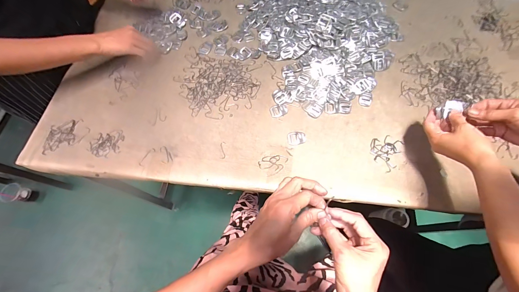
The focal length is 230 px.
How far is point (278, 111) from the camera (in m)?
0.519
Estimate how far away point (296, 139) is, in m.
0.496
